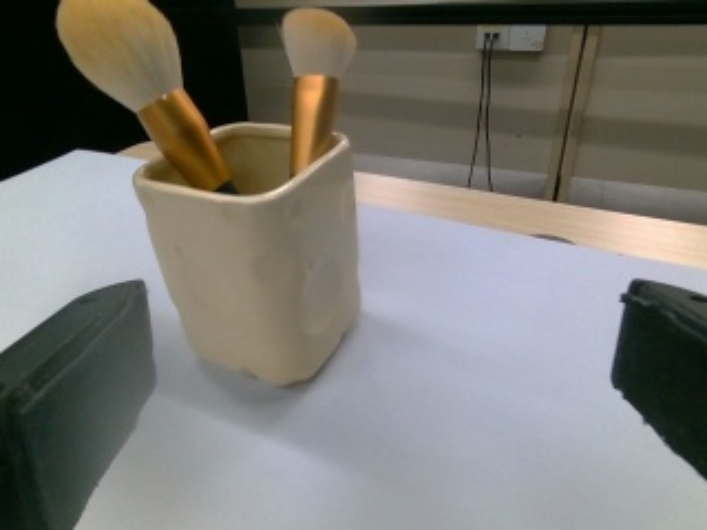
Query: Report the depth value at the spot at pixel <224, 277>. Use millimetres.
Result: Around 205 millimetres
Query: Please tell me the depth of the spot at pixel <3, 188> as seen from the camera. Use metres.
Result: Around 0.494 metres
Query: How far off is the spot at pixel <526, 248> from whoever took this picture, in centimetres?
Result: Around 33.8 centimetres
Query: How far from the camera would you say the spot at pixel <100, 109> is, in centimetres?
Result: Around 111.3 centimetres
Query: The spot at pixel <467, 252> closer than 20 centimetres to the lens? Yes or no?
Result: No
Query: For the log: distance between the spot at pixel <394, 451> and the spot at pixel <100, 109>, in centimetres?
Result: Around 118.3 centimetres
